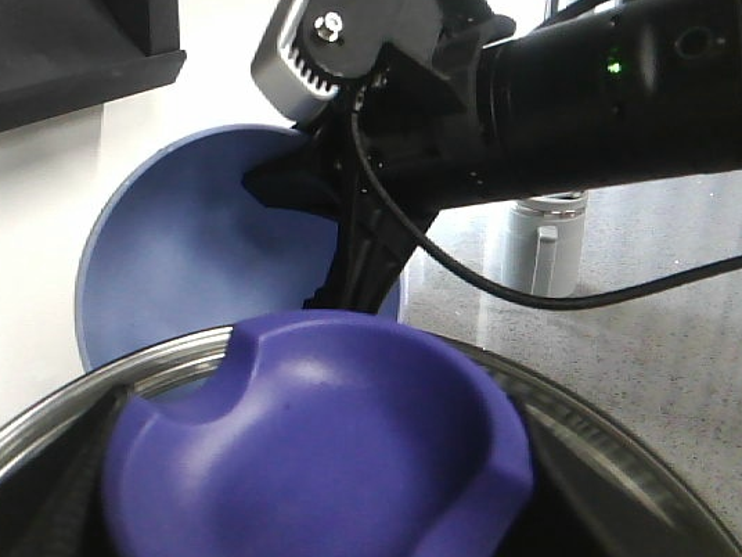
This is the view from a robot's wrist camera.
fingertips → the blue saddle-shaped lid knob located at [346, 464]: 20 millimeters
